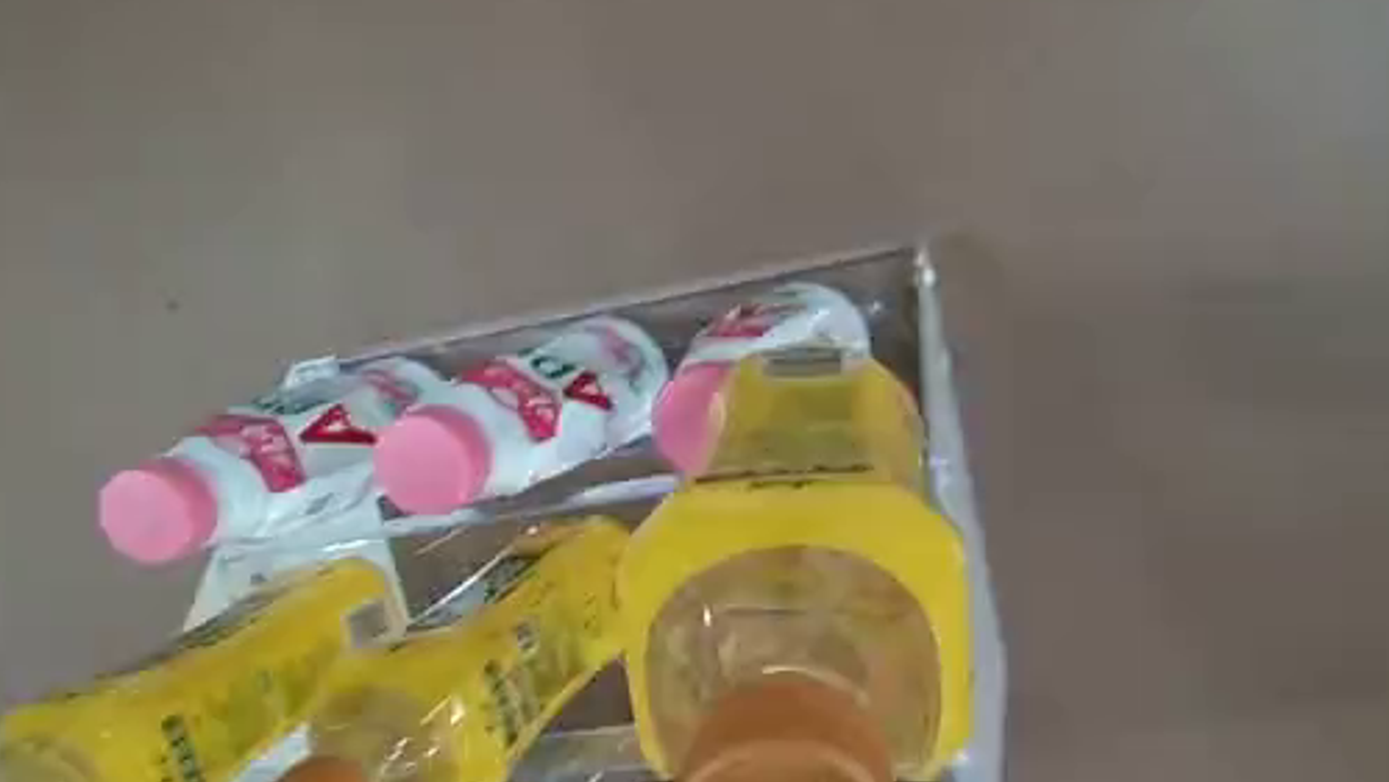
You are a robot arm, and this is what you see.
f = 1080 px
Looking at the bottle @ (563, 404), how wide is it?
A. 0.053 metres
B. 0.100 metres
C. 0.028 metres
A

